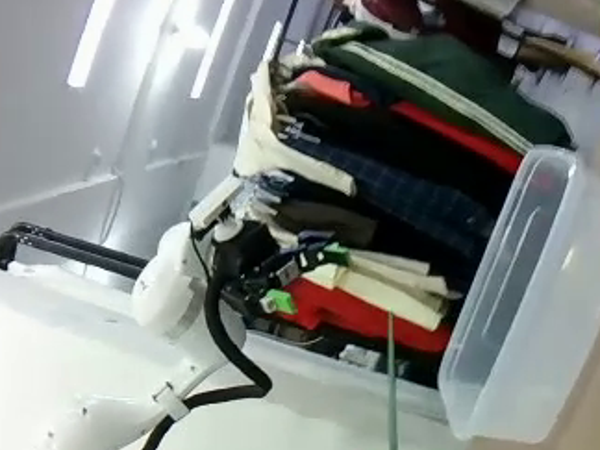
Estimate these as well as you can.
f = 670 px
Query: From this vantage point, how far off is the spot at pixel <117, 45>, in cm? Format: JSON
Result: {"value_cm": 362.1}
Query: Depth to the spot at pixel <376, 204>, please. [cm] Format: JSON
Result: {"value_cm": 190.5}
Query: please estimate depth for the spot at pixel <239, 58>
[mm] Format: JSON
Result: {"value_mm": 5918}
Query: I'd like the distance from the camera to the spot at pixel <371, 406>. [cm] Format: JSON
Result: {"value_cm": 212.5}
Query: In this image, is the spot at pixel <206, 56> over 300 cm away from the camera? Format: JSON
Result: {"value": true}
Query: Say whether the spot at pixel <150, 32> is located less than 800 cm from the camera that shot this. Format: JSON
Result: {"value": true}
